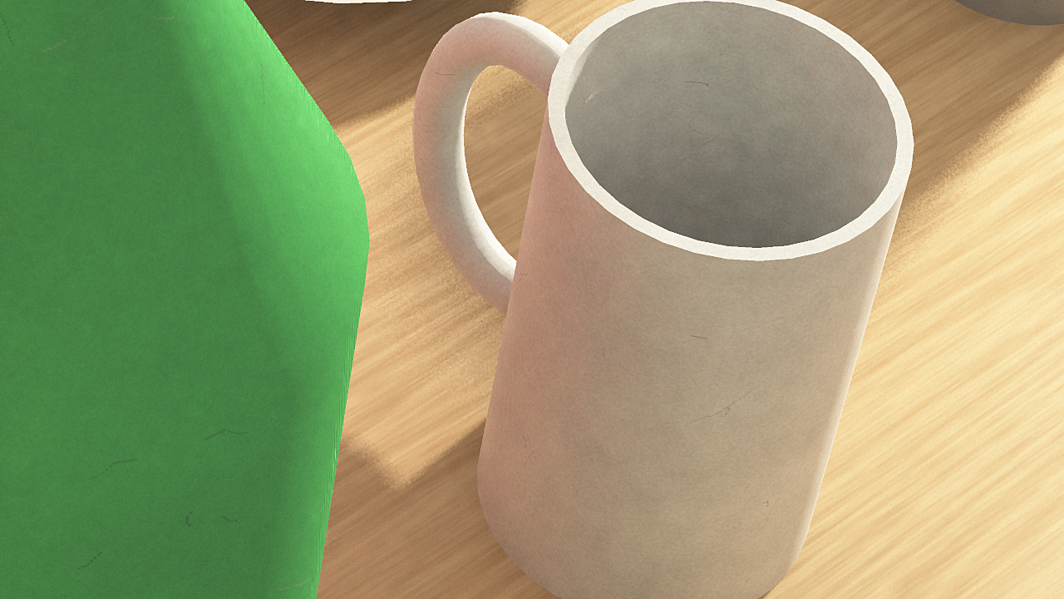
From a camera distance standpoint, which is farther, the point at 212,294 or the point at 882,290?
the point at 882,290

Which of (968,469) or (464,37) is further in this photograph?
(968,469)

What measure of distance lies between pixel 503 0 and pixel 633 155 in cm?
12.4

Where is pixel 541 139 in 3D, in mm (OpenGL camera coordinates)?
(2, 29, -811)

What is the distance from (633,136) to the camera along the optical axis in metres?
0.851

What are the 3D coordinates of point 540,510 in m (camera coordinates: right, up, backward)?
(0.002, -0.040, -0.853)

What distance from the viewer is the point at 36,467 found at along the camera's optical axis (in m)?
0.573

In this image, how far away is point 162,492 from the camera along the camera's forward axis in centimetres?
58.2

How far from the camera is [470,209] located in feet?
2.887

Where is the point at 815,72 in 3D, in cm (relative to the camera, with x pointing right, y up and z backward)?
(5.2, 4.2, -83.2)

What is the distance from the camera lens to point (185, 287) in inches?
22.48

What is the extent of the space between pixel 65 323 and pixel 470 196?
1.044ft

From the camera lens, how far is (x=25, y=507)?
1.896 feet

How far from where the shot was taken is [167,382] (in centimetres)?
57.4

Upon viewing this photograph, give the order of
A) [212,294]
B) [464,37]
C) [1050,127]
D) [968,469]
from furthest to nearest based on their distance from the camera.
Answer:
[1050,127], [968,469], [464,37], [212,294]

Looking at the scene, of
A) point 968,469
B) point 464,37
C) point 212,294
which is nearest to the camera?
point 212,294

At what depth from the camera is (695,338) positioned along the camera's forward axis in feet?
2.630

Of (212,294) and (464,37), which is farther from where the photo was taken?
(464,37)

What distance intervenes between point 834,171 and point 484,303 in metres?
0.100

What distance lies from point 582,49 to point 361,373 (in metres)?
0.111

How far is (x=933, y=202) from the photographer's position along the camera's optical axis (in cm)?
94.8

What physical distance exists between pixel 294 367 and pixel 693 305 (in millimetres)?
217

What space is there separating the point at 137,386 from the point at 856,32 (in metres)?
0.430
